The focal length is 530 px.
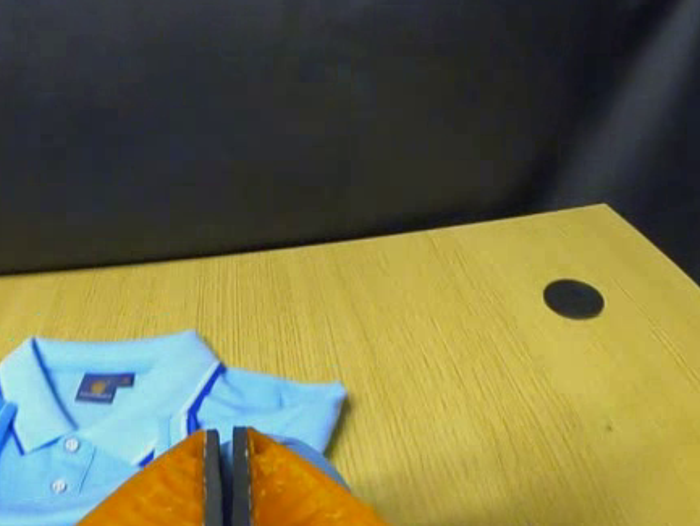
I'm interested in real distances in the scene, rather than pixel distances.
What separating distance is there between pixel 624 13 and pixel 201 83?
1.523 ft

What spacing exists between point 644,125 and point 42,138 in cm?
65.8

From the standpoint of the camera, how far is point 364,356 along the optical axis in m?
0.37

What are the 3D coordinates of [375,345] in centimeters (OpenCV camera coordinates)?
(2.1, 6.9, 37.8)

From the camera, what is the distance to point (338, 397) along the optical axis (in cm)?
30.3

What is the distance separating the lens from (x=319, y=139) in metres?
0.42

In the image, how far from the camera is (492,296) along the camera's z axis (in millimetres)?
423

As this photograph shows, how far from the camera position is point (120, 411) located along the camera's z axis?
0.994ft

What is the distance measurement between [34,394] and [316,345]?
0.678 feet

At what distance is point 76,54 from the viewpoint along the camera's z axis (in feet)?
1.04

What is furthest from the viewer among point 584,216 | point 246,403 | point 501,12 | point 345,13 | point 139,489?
point 584,216

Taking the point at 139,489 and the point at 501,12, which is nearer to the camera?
the point at 139,489

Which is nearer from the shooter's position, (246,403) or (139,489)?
(139,489)

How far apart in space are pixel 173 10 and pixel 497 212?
1.292ft

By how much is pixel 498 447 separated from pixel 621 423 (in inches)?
3.75

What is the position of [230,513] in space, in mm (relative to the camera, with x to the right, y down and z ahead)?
(-22, 63, 99)

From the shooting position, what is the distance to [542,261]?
18.26 inches

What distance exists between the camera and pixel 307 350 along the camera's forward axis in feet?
1.22

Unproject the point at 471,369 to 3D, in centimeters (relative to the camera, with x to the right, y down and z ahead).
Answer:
(8.9, 8.6, 35.8)

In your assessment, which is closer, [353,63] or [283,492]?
[283,492]

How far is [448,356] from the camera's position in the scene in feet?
1.21

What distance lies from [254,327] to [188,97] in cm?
20.9

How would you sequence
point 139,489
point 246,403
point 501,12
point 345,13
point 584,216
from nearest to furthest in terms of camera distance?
point 139,489
point 246,403
point 345,13
point 501,12
point 584,216
